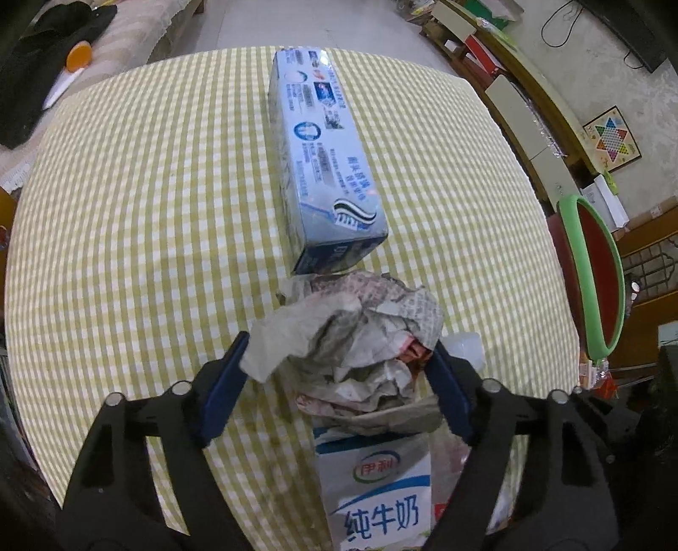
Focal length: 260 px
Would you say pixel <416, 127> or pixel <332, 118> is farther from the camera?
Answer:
pixel <416, 127>
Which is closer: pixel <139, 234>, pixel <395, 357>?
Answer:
pixel <395, 357>
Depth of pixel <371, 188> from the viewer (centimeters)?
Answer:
roughly 11.0 cm
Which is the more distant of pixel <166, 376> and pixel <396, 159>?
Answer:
pixel <396, 159>
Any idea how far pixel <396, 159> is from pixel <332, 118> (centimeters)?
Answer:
roughly 8.2 cm
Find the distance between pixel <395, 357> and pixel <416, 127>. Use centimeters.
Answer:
roughly 20.1 cm
